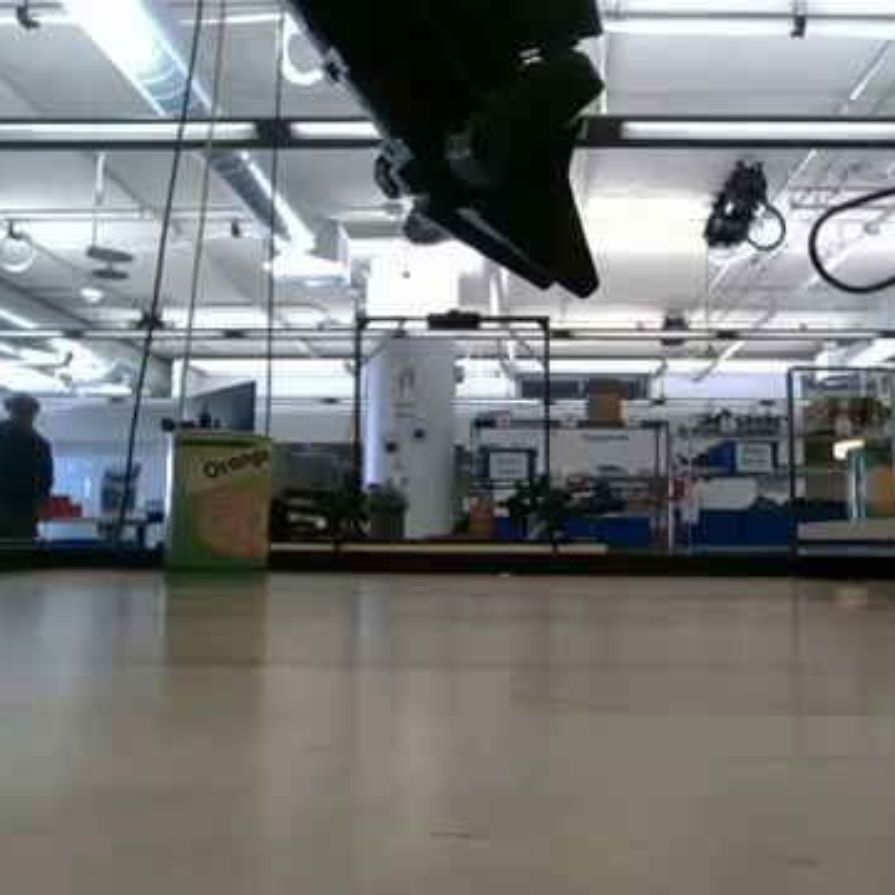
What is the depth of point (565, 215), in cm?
34.8
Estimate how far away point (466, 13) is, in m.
0.33
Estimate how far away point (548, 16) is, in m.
0.34
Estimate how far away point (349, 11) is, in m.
0.31
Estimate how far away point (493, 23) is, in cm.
32.7
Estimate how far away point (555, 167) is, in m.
0.33
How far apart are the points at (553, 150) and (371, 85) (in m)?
0.08
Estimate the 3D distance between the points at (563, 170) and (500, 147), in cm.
6.4
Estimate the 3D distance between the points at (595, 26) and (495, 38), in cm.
4.7
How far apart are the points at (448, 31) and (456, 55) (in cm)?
1.0
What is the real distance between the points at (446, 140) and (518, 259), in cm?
12.8
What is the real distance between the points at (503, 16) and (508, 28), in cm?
0.5
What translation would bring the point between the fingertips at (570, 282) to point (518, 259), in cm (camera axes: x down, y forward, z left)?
-1.4, 1.4, 2.5
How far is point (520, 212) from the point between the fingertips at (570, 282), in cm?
6.4
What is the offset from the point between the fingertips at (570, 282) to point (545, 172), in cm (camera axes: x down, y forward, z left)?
-3.4, -5.9, 1.5
